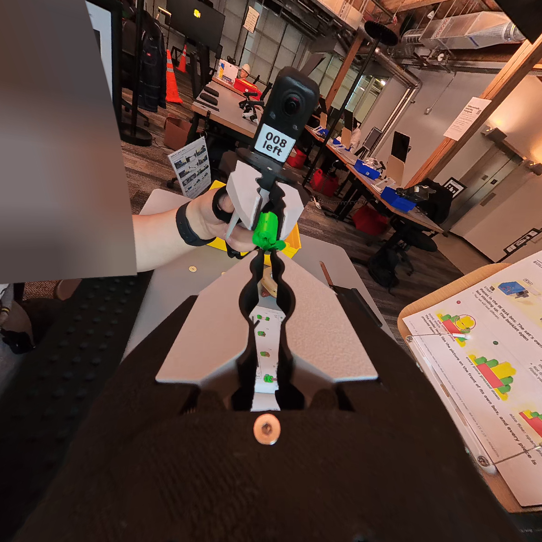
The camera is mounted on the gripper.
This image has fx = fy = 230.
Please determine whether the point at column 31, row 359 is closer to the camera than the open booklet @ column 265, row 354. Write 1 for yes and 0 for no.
1
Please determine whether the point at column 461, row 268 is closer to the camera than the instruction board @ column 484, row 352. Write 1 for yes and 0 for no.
0
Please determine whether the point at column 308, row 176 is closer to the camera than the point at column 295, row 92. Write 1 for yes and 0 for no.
0
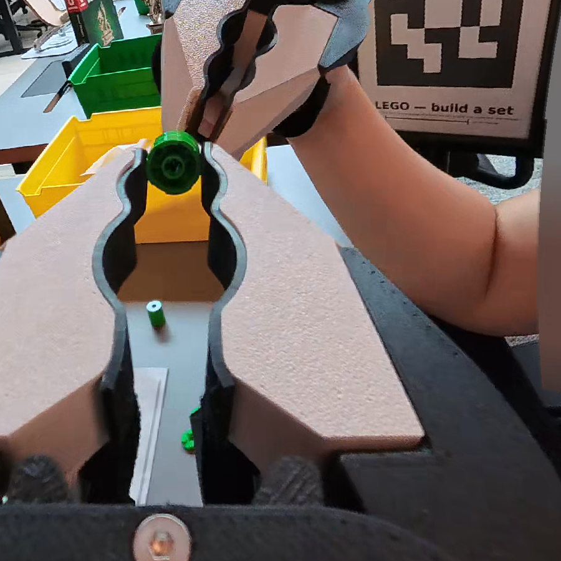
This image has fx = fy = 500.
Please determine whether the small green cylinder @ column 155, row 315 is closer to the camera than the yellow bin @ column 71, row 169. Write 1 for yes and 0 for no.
1
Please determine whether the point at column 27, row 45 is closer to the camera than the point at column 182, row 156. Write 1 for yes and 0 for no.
0
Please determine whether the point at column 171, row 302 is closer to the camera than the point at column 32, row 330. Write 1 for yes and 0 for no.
0
